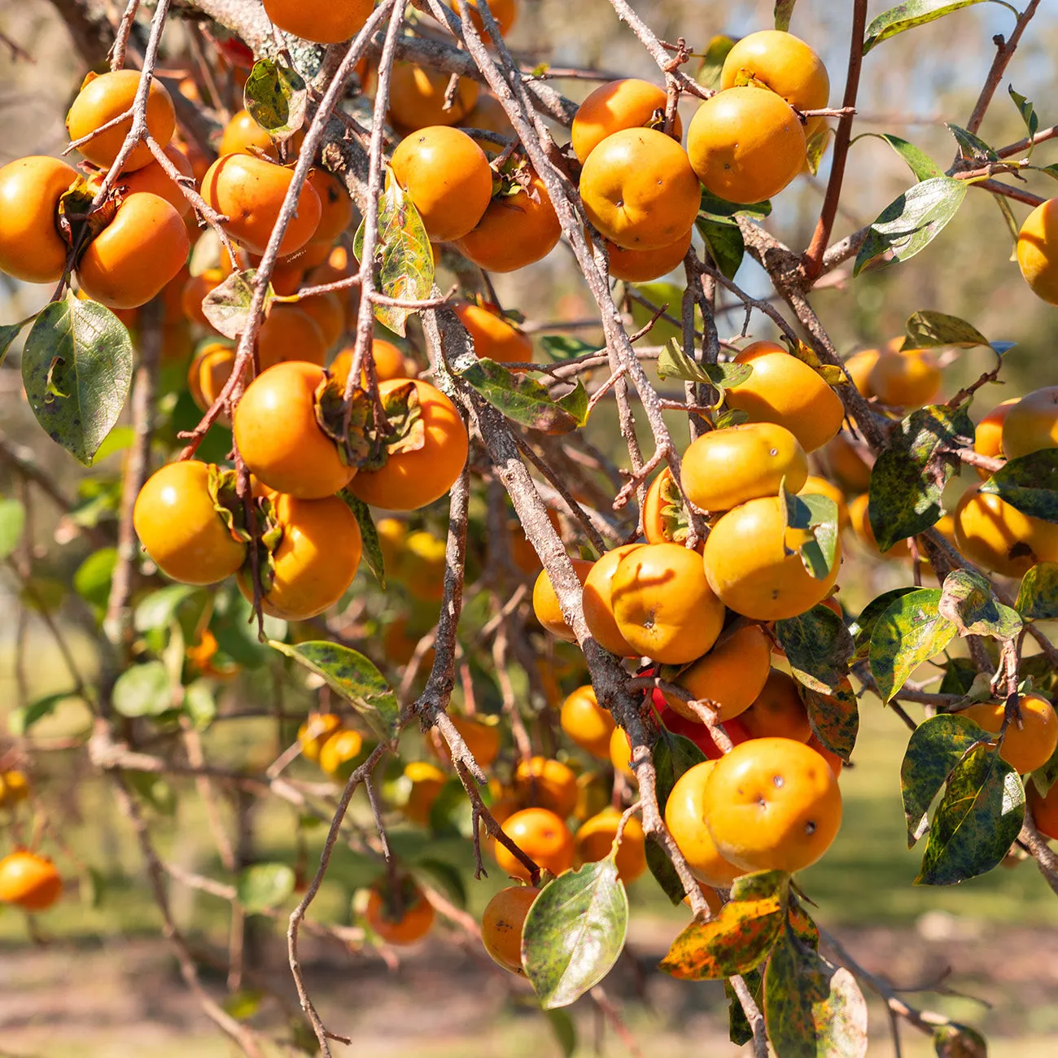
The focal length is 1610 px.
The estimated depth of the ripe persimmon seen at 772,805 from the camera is 68.2 centimetres.
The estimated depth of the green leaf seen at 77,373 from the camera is 83.7 centimetres.
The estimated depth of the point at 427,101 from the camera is 111.4 centimetres.
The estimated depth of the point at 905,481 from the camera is 90.8 centimetres.
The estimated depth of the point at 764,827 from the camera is 68.0 centimetres.
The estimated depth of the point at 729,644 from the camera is 74.6 centimetres.
